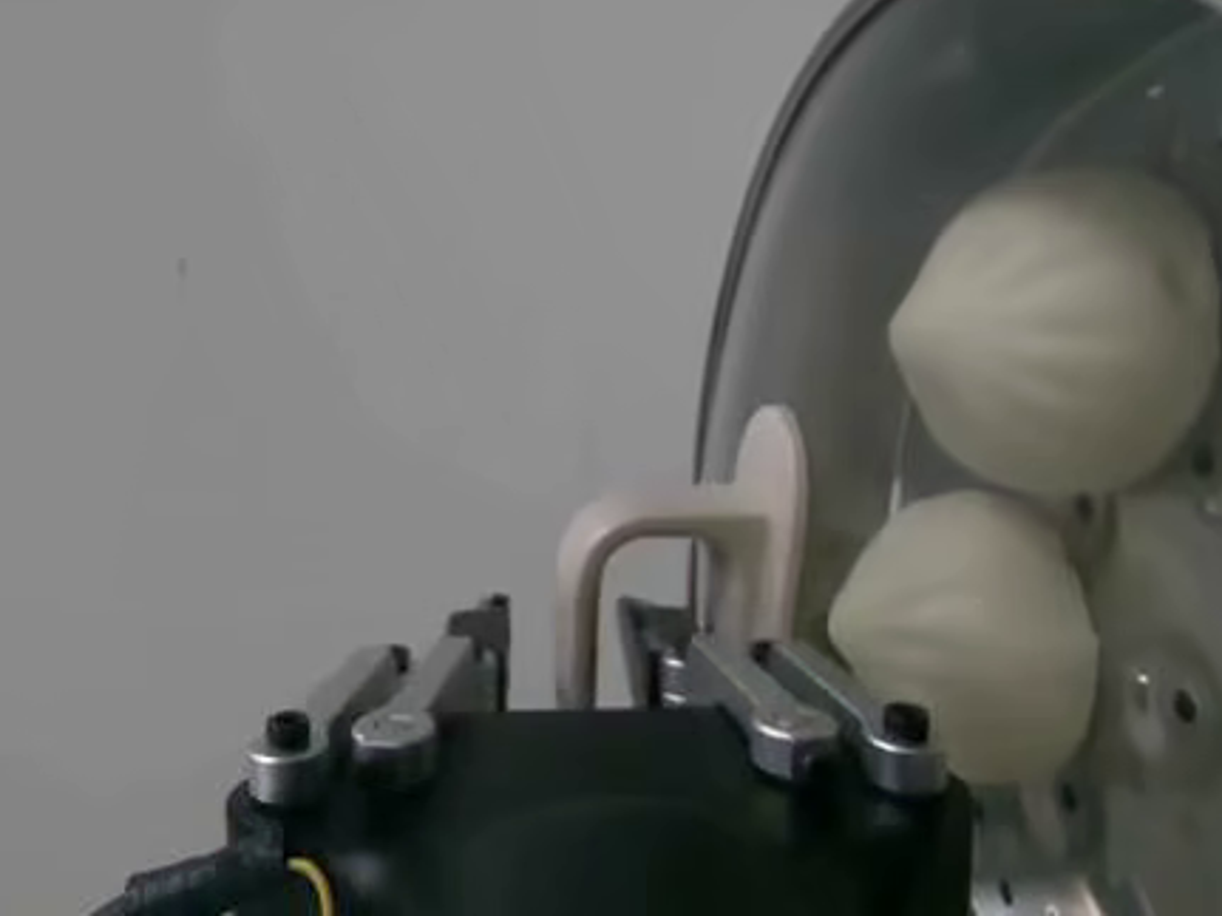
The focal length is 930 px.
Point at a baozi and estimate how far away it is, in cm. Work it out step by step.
Location: (1056, 330)
Edges: (1054, 174), (1054, 494)
Span in the image = 494 - 174 = 320 px
Real span ~ 7.3 cm
Depth = focal length * real span / span in the image = 930 * 7.3 / 320 = 21.2 cm
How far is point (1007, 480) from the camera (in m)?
0.222
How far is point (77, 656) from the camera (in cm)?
48.4
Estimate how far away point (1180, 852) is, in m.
0.200
